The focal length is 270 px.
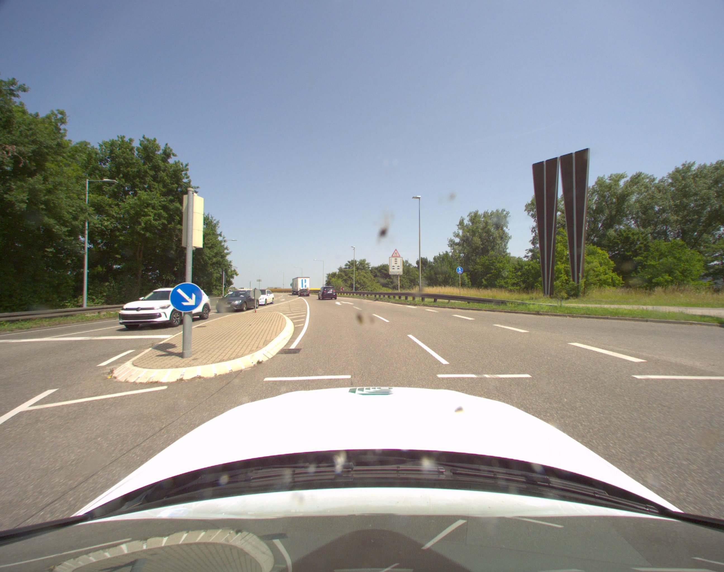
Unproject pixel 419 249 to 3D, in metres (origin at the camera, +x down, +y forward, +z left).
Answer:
(-2.74, 21.67, -4.20)

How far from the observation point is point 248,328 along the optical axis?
9102 mm

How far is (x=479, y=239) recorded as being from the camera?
71.1 meters

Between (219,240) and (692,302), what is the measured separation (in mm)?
36573

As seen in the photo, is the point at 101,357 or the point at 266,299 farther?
the point at 266,299

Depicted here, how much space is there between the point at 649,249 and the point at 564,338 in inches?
2479

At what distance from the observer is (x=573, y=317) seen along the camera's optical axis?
1033 centimetres

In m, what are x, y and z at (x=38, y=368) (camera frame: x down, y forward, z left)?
(1.65, 5.38, 6.52)

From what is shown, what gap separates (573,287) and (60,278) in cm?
3519

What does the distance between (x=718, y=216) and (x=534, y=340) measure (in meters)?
77.3

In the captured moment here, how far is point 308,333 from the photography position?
8.74 meters

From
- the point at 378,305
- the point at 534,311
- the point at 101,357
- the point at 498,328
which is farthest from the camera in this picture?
the point at 378,305

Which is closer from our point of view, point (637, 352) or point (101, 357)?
point (637, 352)

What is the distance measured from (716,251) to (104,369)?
2806 inches

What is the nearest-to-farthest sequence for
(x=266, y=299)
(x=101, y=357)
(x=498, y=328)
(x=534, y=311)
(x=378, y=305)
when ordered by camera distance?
(x=101, y=357) < (x=498, y=328) < (x=534, y=311) < (x=378, y=305) < (x=266, y=299)

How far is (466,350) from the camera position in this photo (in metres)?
5.93

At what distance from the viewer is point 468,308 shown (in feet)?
46.2

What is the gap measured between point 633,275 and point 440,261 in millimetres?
35836

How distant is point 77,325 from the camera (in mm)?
13245

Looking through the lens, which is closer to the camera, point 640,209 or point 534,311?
point 534,311

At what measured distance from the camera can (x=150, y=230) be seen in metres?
20.0

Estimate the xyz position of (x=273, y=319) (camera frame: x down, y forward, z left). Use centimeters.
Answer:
(146, 1135, 392)

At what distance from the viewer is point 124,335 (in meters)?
9.52
